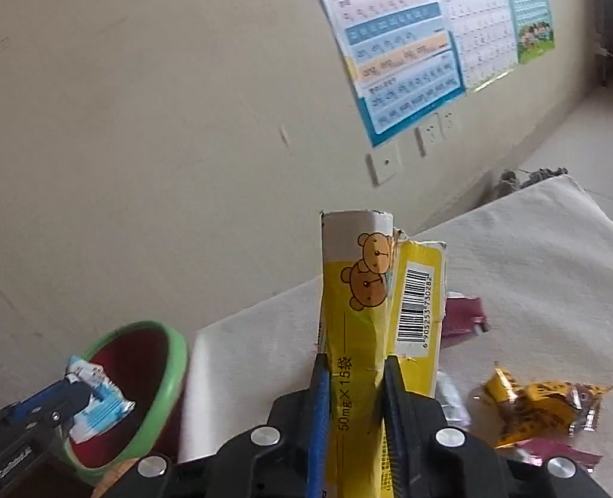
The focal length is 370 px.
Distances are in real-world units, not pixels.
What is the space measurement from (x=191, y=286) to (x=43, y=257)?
299mm

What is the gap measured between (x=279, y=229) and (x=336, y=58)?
1.255 feet

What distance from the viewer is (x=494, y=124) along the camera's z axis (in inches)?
41.81

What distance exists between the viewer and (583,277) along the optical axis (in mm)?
299

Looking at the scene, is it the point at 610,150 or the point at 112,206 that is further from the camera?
the point at 610,150

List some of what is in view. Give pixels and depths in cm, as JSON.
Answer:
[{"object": "crushed yellow medicine box", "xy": [366, 353], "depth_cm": 10.4}, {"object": "yellow candy wrapper", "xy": [539, 400], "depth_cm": 20.8}]

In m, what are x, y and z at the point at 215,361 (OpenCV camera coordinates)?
(-0.113, 0.133, 0.417)

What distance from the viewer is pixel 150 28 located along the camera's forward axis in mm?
481

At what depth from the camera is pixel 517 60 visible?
1030 mm

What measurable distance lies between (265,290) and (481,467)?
2.440ft

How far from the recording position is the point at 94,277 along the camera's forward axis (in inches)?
22.49

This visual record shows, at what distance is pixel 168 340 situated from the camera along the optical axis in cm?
42.5

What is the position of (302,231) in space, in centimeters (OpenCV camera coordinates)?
(-0.9, -3.8, 79.4)

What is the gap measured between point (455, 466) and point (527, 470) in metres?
0.018

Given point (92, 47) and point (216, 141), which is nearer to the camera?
point (92, 47)

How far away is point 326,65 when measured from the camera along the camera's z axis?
2.234 feet

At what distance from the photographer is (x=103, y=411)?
203mm

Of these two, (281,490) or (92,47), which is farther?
(92,47)
